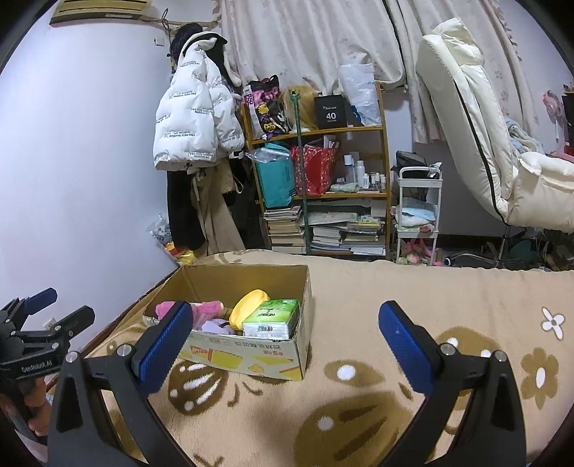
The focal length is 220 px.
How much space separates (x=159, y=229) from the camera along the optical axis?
1113 millimetres

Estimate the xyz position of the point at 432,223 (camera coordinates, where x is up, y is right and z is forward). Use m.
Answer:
(0.065, 0.626, 0.800)

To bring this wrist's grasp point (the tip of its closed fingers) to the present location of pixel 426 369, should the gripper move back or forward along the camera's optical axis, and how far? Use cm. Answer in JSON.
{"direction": "back", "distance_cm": 7.3}

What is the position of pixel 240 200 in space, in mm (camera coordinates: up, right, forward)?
(222, -269, 1261)

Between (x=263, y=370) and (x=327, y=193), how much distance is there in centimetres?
92.6

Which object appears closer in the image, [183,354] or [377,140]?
[183,354]

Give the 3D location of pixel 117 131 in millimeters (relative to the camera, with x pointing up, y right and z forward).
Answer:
(599, -944, 859)

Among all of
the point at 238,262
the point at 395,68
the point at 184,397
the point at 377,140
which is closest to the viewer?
the point at 184,397

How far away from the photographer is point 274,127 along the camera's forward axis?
101.5 cm

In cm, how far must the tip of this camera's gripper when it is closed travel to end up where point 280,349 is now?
13.6

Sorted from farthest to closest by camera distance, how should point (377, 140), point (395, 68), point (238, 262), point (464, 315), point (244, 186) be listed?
point (244, 186), point (377, 140), point (395, 68), point (238, 262), point (464, 315)

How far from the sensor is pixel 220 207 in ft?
3.819

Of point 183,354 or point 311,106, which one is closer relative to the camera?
point 183,354

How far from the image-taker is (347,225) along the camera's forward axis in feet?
3.677

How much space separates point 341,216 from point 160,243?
1.073 metres

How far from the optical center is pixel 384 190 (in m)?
0.986

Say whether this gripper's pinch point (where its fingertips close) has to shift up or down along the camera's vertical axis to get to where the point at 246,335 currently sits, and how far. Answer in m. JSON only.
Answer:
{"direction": "down", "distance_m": 0.074}

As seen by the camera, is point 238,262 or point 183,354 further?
point 238,262

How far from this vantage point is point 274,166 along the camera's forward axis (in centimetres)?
101.5

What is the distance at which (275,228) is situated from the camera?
1216 millimetres

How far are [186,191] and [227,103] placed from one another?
493mm

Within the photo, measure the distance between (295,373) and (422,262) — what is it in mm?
984

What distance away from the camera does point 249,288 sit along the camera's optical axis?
0.383m

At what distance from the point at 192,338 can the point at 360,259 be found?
41.56 inches

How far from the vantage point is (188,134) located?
77.7cm

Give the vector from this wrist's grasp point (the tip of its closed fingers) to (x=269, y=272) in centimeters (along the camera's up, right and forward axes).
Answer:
(-1.9, -2.9, 22.8)

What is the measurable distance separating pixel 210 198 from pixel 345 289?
3.058 feet
